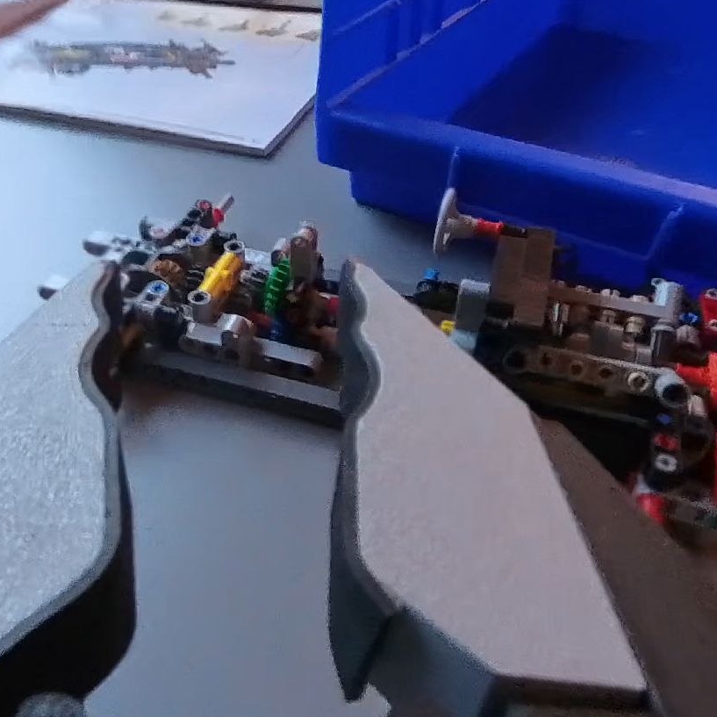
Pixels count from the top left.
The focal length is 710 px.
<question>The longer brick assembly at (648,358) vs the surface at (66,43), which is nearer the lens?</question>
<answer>Going with the longer brick assembly at (648,358).</answer>
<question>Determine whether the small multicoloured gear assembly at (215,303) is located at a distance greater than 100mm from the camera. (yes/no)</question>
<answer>yes</answer>
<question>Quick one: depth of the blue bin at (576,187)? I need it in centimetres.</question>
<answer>Somewhere near 26.4cm.</answer>
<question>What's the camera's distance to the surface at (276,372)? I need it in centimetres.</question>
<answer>Depth: 24.7cm.</answer>
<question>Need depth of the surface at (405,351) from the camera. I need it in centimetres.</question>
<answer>Maybe 11.0cm.</answer>
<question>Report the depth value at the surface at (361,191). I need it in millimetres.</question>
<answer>The depth is 331mm.</answer>
